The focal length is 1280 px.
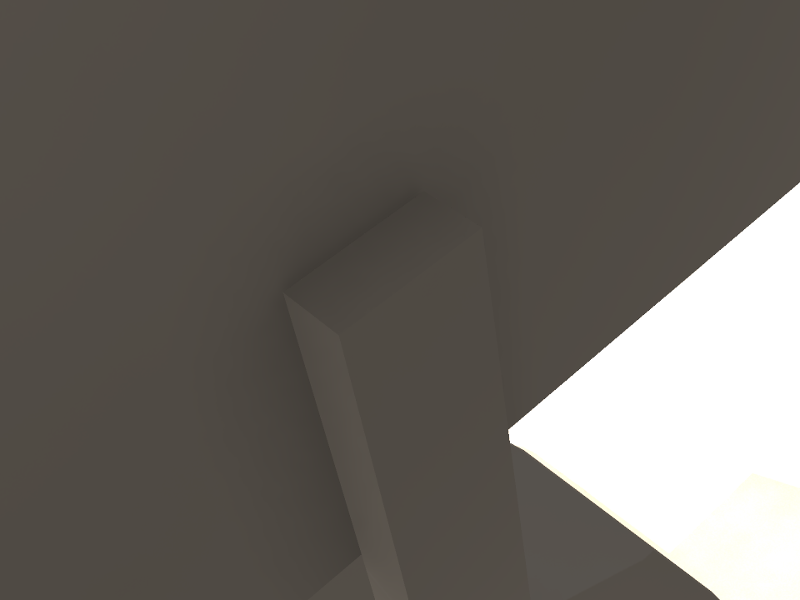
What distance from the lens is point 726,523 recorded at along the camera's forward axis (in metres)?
0.612

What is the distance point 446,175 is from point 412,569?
140 millimetres

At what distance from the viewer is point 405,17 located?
0.345 metres

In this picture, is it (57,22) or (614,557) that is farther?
(614,557)

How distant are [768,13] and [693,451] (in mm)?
249

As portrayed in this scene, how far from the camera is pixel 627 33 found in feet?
1.376

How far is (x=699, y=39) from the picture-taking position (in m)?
0.451

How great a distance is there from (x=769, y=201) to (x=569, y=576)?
0.194 m

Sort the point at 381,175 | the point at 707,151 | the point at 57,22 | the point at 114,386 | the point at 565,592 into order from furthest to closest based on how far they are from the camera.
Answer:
the point at 565,592 > the point at 707,151 > the point at 381,175 > the point at 114,386 > the point at 57,22

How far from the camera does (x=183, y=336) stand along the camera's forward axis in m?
0.346

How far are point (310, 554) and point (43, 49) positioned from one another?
8.83 inches

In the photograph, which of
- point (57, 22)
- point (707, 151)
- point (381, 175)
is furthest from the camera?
point (707, 151)

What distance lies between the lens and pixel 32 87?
27.7cm

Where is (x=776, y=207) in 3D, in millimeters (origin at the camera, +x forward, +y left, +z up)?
(753, -222, 54)

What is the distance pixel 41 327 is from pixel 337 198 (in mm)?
93

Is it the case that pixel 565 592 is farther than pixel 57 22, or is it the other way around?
pixel 565 592

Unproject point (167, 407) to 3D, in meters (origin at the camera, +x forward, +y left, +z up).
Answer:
(0.356, 0.065, -0.030)

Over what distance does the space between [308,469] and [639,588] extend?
231 mm

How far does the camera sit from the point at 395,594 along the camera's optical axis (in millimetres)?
458

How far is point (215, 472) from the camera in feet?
1.261

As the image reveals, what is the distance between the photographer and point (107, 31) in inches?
11.13

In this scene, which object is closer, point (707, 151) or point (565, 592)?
point (707, 151)

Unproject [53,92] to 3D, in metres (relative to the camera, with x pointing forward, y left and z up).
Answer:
(0.281, 0.076, 0.046)
